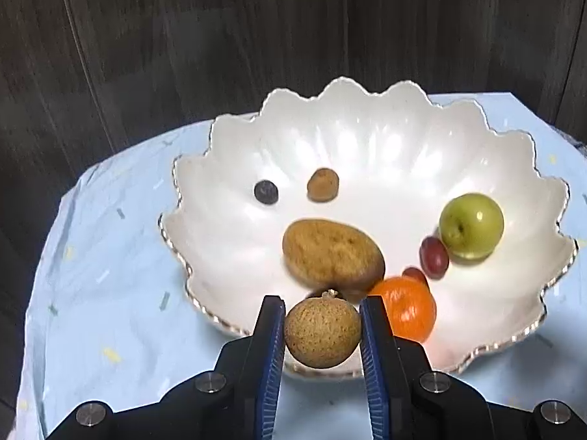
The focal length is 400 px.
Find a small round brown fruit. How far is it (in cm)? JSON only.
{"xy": [320, 328], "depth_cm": 10.2}
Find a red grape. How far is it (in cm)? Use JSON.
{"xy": [432, 249], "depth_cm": 27.2}
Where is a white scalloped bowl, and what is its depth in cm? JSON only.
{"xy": [404, 155], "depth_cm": 35.8}
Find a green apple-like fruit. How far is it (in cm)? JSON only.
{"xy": [472, 220], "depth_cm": 26.0}
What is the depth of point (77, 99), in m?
0.386
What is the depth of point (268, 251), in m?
0.296
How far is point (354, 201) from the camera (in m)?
0.335
